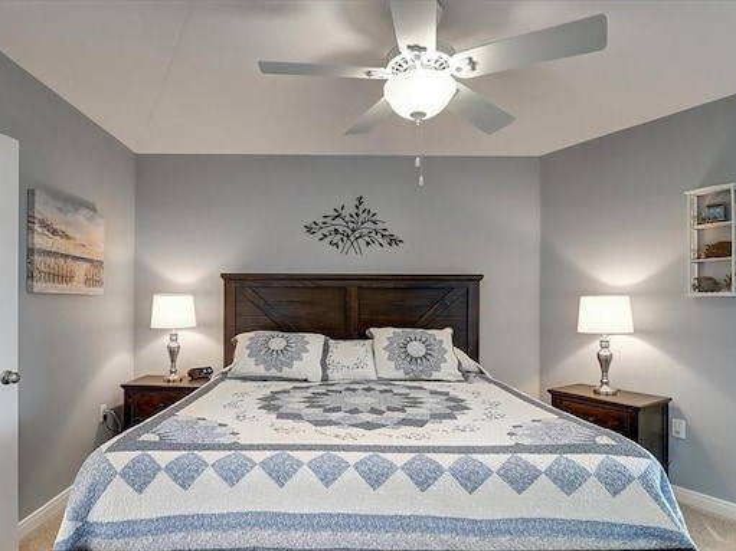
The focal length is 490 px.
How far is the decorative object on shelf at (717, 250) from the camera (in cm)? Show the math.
Edge pixels: (701, 250), (732, 249)
Real size ≈ 18.8 cm
Apparent size = √((732 - 701)² + (250 - 249)²) = 31 px
Depth = focal length × real size / apparent size = 490 × 18.8 / 31 = 297.2 cm
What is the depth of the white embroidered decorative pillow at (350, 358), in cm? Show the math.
Edge pixels: (324, 361), (374, 361)
Real size ≈ 34.3 cm
Apparent size = 374 - 324 = 50 px
Depth = focal length × real size / apparent size = 490 × 34.3 / 50 = 336.1 cm
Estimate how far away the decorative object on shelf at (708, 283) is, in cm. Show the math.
Edge pixels: (691, 284), (722, 284)
Real size ≈ 19.2 cm
Apparent size = 722 - 691 = 31 px
Depth = focal length × real size / apparent size = 490 × 19.2 / 31 = 303.5 cm
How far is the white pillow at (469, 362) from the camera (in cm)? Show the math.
Edge pixels: (453, 347), (489, 375)
Real size ≈ 32.1 cm
Apparent size = √((489 - 453)² + (375 - 347)²) = 46 px
Depth = focal length × real size / apparent size = 490 × 32.1 / 46 = 341.9 cm
